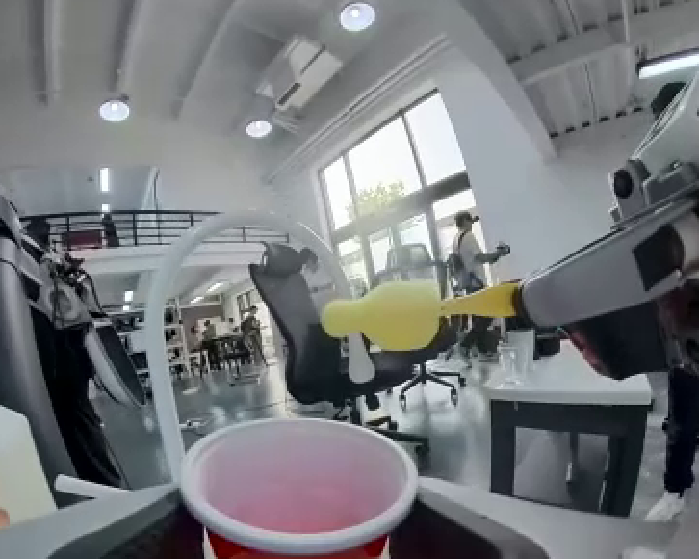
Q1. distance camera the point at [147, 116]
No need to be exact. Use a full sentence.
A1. In this image, the depth of the point at [147, 116] is roughly 14 feet.

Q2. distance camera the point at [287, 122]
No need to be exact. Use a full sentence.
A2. From the lens, the point at [287, 122] is about 18 feet away.

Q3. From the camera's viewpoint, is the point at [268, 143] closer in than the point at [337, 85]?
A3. nope

